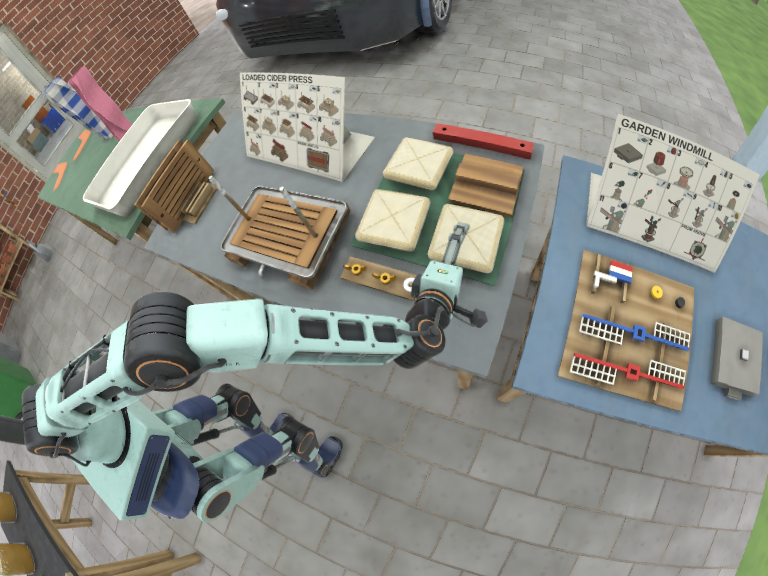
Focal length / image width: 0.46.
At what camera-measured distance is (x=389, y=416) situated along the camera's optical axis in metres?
1.416

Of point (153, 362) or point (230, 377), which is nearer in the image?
point (153, 362)

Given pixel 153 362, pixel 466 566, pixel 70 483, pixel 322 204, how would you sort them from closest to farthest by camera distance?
pixel 153 362
pixel 322 204
pixel 466 566
pixel 70 483

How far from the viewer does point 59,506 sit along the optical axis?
149.6 cm

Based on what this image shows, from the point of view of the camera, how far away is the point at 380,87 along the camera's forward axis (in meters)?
2.240

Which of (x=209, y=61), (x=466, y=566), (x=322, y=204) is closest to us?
(x=322, y=204)

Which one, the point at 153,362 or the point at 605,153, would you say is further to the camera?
the point at 605,153

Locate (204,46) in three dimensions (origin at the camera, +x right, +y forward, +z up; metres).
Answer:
(-2.363, 3.481, 3.180)

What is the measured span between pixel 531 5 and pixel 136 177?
142.83 inches

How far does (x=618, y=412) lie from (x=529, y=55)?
2.612 m

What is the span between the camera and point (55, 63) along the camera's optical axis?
7.047ft

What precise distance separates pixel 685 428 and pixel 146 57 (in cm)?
578.9

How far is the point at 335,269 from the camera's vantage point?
872mm

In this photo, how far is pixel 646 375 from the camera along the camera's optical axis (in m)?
0.610

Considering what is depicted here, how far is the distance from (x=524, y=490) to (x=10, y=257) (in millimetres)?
4929

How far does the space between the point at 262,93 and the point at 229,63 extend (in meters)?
3.027

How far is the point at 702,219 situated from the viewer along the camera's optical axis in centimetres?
61.9

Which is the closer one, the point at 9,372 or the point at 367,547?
the point at 367,547

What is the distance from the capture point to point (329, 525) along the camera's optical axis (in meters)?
1.274

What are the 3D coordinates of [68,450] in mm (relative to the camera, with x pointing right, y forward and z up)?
(-525, 377, -270)

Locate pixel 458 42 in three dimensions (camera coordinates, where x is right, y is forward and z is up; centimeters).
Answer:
(60.0, 233.2, 197.6)

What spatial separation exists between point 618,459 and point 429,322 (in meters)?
1.289

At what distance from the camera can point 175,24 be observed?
132.78 inches
